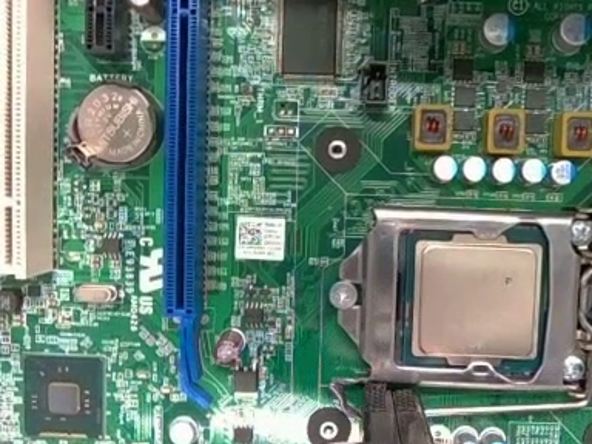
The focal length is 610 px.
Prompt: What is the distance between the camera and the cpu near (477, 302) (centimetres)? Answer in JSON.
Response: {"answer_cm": 15.3}

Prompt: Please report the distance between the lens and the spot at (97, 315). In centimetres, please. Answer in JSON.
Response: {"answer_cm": 17.0}

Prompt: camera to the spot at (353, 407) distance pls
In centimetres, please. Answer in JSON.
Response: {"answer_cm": 16.3}

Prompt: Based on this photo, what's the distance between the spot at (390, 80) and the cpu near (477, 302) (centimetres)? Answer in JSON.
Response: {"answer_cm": 6.2}

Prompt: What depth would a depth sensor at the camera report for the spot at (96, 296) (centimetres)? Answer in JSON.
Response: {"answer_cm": 16.8}

